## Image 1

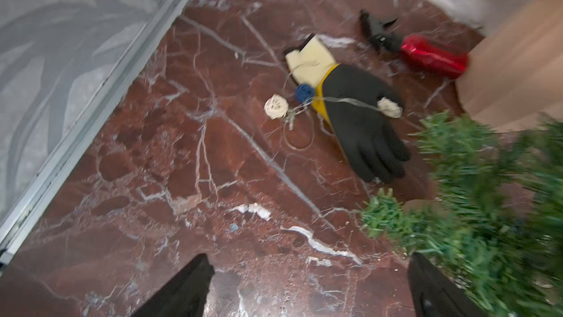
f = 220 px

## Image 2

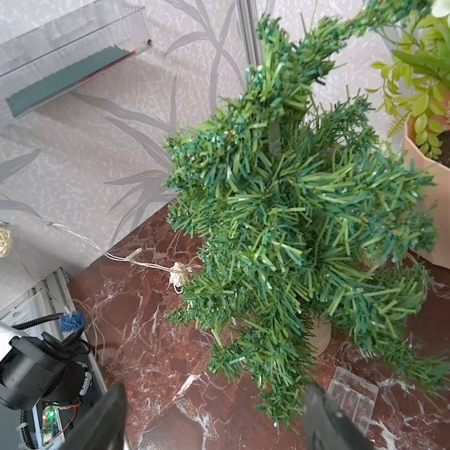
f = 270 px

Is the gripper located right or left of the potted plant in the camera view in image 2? left
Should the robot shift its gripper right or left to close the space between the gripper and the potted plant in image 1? right
